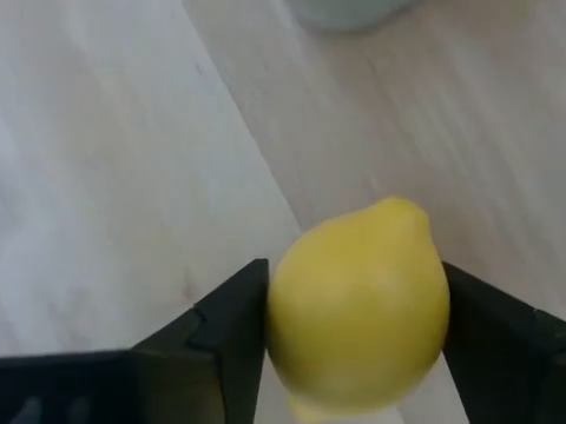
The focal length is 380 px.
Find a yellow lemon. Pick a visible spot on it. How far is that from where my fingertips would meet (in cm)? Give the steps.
Where the fingertips would meet: at (359, 282), depth ~ 11.0 cm
Yellow lemon: at (359, 290), depth ~ 7.7 cm
Ahead = object depth - fingertip depth = 7.7 - 11.0 = -3.3 cm
Right of the fingertips ~ -0.3 cm
Down from the fingertips ~ -0.4 cm
Distance = sqrt(ahead**2 + right**2 + down**2) = sqrt((-3.3)**2 + (-0.3)**2 + (-0.4)**2) = 3.3 cm
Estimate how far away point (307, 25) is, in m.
0.127
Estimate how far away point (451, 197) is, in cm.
11.9
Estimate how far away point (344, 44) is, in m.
0.124
